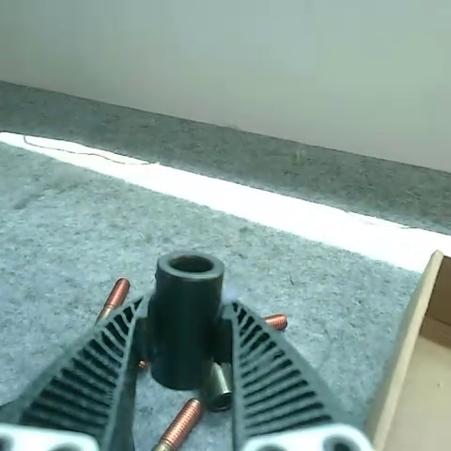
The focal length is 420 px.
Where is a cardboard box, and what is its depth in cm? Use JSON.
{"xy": [434, 403], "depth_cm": 22.5}
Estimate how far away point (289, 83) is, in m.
0.440
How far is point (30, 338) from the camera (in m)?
0.254
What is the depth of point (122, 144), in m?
0.456
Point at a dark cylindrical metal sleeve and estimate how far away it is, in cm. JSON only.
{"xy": [183, 307], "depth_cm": 11.6}
